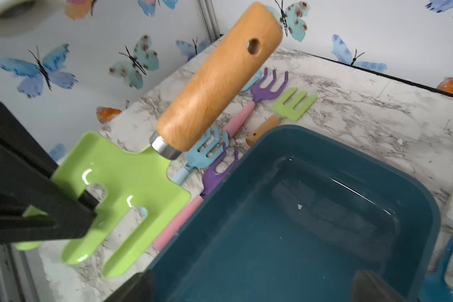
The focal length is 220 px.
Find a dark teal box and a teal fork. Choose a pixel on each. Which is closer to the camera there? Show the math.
Dark teal box: pixel (304, 238), depth ≈ 31.8 cm
Teal fork: pixel (449, 292), depth ≈ 25.3 cm
Comparison: 25.3 < 31.8
Answer: teal fork
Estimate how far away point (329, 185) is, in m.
0.35
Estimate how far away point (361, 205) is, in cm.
32.5
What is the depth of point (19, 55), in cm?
44.7
